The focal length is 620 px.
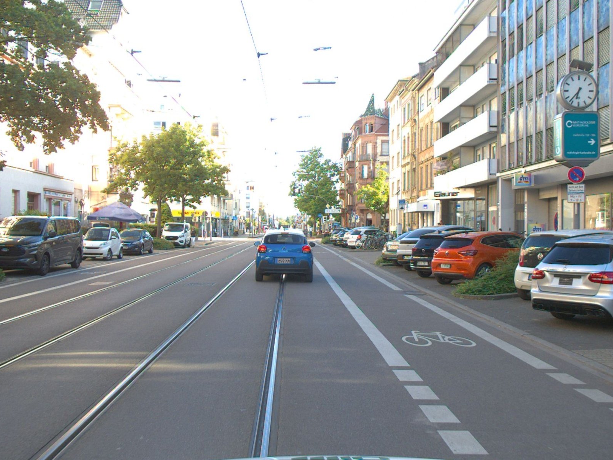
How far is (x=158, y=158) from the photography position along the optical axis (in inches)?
1740

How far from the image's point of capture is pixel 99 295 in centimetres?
1430

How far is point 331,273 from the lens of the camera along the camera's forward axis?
71.3ft

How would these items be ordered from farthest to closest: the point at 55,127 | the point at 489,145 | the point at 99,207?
the point at 99,207 > the point at 489,145 > the point at 55,127

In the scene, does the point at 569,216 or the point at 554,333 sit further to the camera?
the point at 569,216

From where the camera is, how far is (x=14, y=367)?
6.91 meters

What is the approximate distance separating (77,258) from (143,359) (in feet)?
61.9

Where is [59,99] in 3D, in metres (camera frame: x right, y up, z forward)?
(-7.51, 3.79, 18.85)

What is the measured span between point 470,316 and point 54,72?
13334 mm

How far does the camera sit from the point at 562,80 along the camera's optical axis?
16.1 meters

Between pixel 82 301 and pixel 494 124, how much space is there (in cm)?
3024

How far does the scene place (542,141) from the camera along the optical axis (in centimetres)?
3087

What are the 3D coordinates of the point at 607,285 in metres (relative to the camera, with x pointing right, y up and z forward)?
(4.56, -0.80, 9.36)

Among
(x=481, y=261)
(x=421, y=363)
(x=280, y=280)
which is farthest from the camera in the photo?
(x=280, y=280)

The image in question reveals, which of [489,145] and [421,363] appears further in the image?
[489,145]

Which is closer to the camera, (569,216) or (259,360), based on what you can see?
(259,360)

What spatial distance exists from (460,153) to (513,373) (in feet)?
127

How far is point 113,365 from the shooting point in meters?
6.93

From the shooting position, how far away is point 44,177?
43.6m

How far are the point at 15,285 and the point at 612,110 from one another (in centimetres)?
2196

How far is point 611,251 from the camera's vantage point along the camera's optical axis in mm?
9522

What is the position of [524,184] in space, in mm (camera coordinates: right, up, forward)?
(10588, 2128, 30018)

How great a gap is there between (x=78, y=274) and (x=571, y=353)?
58.4 feet
